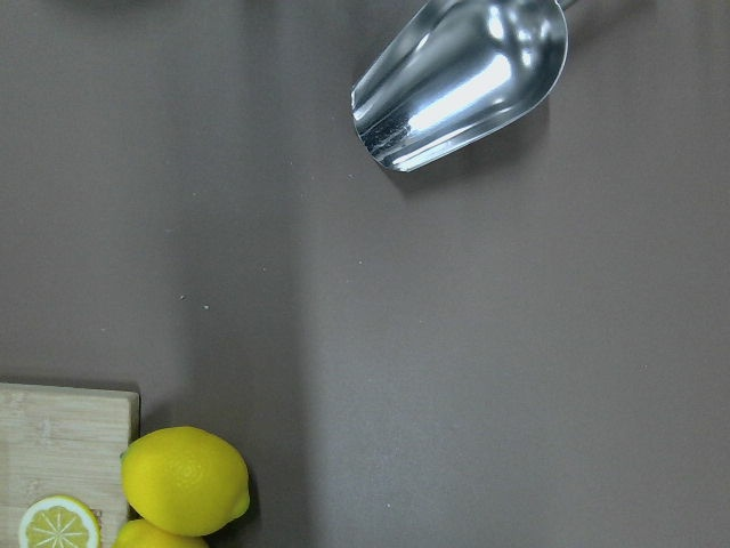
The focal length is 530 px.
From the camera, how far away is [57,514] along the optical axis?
385 mm

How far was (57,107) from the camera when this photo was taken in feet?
1.282

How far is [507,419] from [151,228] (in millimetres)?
299

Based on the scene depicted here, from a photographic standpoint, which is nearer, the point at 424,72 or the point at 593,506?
the point at 424,72

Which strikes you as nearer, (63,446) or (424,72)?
(424,72)

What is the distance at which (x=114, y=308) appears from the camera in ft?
1.301

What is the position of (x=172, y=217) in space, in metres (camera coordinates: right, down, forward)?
(-0.144, -0.041, 0.391)

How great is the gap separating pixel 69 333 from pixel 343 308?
210 mm

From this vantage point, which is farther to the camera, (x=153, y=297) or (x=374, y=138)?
(x=153, y=297)

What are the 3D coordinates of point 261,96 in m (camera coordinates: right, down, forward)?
(-0.076, -0.128, 0.385)

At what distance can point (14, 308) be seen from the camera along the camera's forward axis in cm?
39.9

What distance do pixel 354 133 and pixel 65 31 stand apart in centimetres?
22.7

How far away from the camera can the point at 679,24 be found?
1.217 feet

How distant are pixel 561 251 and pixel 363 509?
0.792 feet

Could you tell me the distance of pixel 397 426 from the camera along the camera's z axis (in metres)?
0.393

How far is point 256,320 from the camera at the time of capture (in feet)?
1.289

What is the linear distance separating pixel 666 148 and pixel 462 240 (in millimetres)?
158

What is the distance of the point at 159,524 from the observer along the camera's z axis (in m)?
0.348

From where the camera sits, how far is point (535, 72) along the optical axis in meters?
0.346

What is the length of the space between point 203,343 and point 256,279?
6.3 centimetres

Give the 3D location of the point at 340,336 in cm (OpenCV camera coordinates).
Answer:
(-1.9, 4.7, 39.1)
